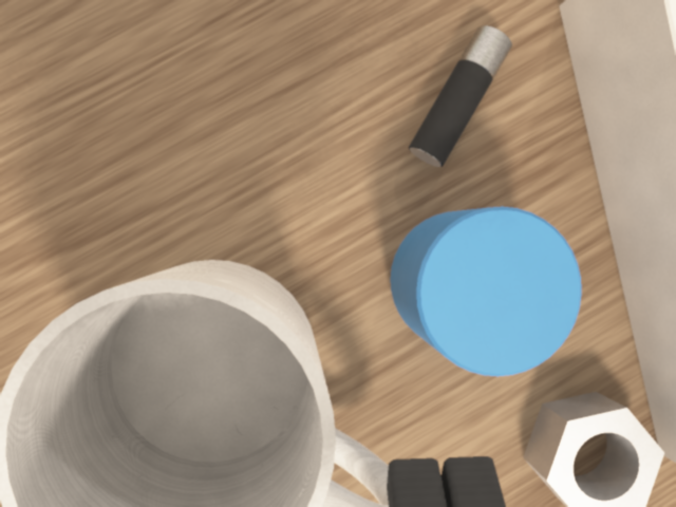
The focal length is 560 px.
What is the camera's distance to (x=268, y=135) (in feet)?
0.668

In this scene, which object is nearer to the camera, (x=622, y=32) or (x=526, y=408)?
(x=622, y=32)

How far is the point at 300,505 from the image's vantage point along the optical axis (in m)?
0.136

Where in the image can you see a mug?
[179, 401]

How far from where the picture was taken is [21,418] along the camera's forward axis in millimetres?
130

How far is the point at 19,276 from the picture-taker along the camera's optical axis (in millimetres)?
198

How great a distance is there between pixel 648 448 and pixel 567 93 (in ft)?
0.437

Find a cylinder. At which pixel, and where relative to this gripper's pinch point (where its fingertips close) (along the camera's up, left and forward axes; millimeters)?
(488,287), offset (33, -25, 56)

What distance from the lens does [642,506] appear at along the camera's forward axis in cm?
20.1

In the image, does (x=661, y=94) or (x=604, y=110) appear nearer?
(x=661, y=94)

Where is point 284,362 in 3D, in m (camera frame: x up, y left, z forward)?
(-0.040, 0.019, 0.204)

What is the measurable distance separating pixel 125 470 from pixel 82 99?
0.413ft

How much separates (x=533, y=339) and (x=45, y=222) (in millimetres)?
169

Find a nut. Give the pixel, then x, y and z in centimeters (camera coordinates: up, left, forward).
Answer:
[619,462], at (-7.9, -10.6, 21.1)

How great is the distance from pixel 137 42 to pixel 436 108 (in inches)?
4.25

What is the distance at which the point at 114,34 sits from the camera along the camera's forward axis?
197 mm

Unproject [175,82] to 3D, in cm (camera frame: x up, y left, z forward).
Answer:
(6.1, 5.8, 20.0)

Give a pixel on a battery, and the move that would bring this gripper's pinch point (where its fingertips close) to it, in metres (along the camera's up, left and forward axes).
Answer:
[461,95], offset (0.098, -0.023, 0.084)

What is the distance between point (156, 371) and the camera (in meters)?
0.199

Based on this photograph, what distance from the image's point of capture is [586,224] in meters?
0.216
